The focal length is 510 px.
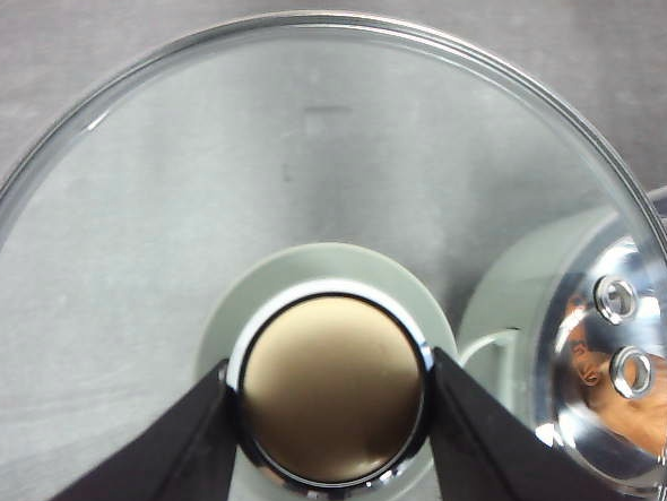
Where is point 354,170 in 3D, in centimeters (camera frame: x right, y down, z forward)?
(1.7, -6.5, 41.5)

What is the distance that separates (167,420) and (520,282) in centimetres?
26.1

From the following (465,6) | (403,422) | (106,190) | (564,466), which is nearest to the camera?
(564,466)

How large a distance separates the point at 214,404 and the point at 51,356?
1.132 feet

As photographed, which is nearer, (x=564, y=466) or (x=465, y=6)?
(x=564, y=466)

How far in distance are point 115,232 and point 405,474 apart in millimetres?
345

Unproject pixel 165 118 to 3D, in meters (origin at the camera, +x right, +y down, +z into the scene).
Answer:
(-0.135, -0.107, 0.416)

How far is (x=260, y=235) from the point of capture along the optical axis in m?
0.403

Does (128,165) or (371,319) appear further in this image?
(128,165)

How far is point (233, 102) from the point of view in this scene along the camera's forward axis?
0.420 metres

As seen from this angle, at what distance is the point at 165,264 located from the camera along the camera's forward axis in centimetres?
39.7

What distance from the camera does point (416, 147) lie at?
0.420 meters

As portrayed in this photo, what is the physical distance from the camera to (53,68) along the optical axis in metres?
0.418

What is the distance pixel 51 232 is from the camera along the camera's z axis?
1.304ft

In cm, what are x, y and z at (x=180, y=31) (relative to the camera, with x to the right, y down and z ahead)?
(-12.7, -18.2, 42.8)

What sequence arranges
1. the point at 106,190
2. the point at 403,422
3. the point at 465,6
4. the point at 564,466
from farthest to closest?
the point at 465,6
the point at 106,190
the point at 403,422
the point at 564,466

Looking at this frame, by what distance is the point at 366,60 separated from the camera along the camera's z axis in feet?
1.418

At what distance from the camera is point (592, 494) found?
0.068 metres

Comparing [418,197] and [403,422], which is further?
[418,197]

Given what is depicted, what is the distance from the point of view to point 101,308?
0.390m

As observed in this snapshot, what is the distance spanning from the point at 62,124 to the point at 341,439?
12.5 cm

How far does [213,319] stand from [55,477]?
0.327m

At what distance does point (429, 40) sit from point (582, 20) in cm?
34.7
